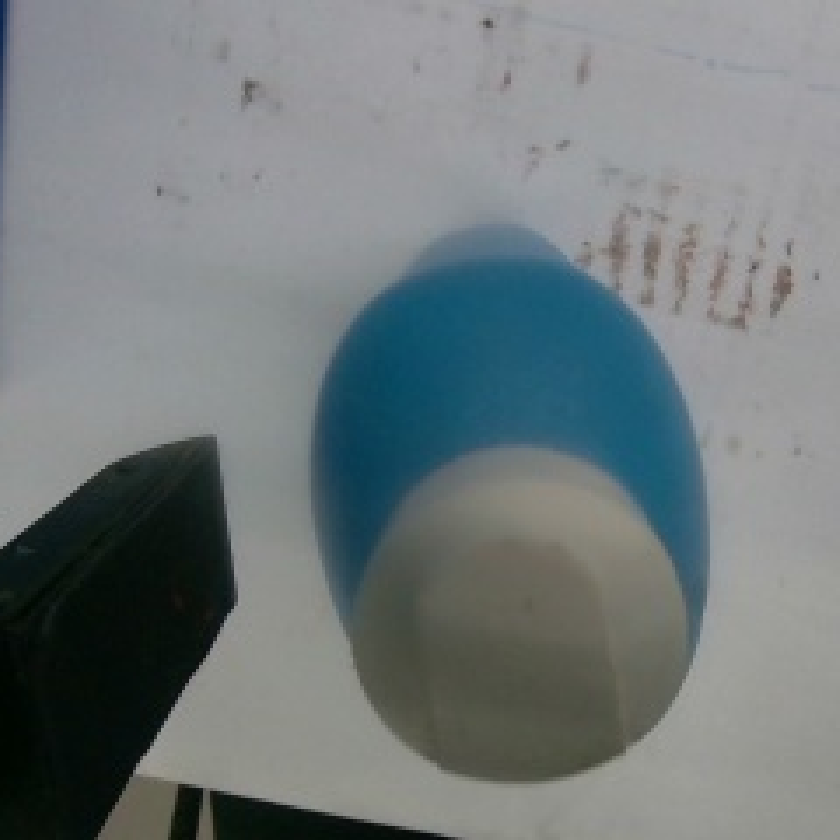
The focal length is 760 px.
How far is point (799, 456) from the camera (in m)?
0.27
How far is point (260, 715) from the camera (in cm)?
29.0
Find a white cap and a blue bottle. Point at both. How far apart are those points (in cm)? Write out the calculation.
White cap: pixel (519, 628), depth ≈ 6.3 cm
Blue bottle: pixel (512, 484), depth ≈ 7.2 cm
Offset across the image ≈ 1.1 cm
Depth offset = 7.2 - 6.3 = 0.9 cm
Distance = √(offset across the image² + depth offset²) = √(1.1² + 0.9²) = 1.4 cm
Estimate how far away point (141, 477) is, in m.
0.08
